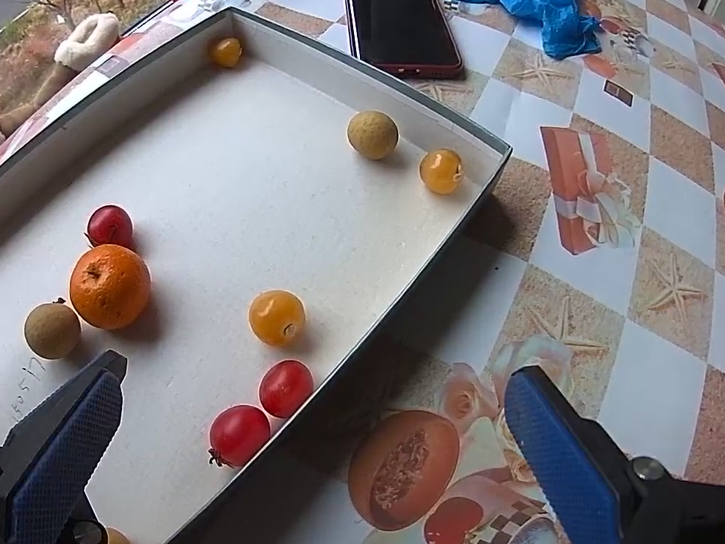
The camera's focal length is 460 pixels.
Considering only horizontal position, should the red cherry tomato at x=111, y=227 be moved right or left to be centred in the frame?
=> right
In the wrist camera image, does the red cherry tomato at x=111, y=227 need to be moved right or left to be at the phone?
=> right
In image coordinates, is the brown longan located right or left of the yellow tomato at x=276, y=318?
=> left
Is the width of the yellow tomato at x=276, y=318 greater than 10 millimeters?
=> yes
